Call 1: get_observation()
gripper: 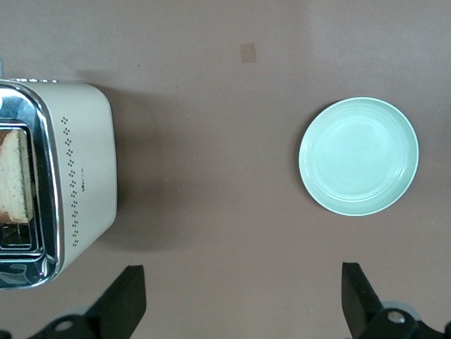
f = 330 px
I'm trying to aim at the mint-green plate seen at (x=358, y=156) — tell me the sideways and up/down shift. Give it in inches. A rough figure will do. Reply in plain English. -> 6 inches to the right and 0 inches up to line up with the mint-green plate seen at (x=358, y=156).
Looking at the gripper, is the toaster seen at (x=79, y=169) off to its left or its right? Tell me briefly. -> Left.
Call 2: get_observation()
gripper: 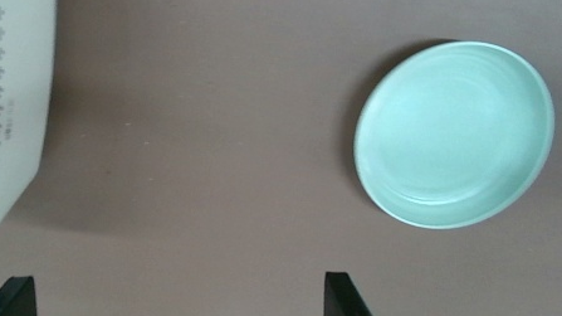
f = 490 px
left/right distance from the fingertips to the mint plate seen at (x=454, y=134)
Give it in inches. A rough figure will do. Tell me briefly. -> About 10 inches to the right.
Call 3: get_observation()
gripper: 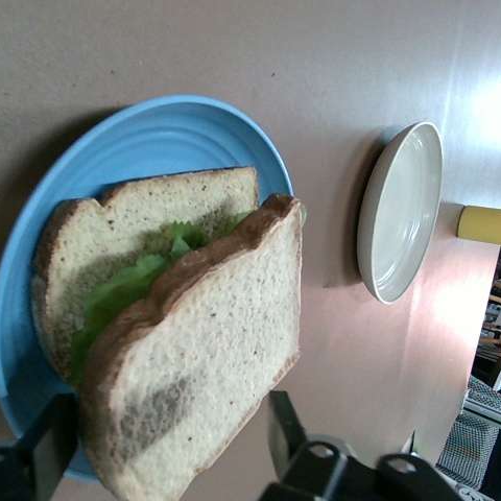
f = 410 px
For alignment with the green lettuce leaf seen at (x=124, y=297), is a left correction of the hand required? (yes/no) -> yes
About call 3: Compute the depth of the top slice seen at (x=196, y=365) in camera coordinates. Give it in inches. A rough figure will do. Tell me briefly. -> I'd estimate 7 inches.
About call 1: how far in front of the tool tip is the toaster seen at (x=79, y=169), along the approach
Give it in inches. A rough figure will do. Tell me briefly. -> Around 10 inches forward.
